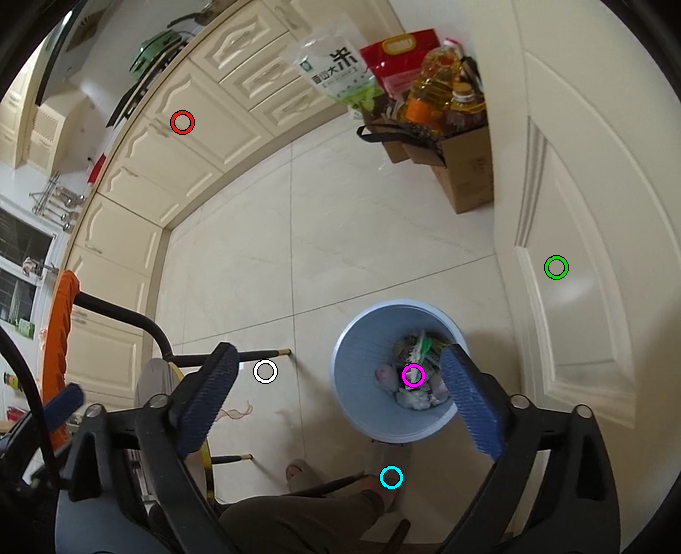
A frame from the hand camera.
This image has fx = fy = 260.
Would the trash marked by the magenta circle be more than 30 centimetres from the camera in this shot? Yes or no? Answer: Yes
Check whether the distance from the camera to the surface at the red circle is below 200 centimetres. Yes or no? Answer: Yes
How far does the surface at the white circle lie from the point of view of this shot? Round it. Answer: About 89 centimetres
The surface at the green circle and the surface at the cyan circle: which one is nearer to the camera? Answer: The surface at the green circle
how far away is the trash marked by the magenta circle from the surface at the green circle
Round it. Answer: About 42 centimetres
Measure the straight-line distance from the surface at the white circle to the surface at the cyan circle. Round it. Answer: About 57 centimetres
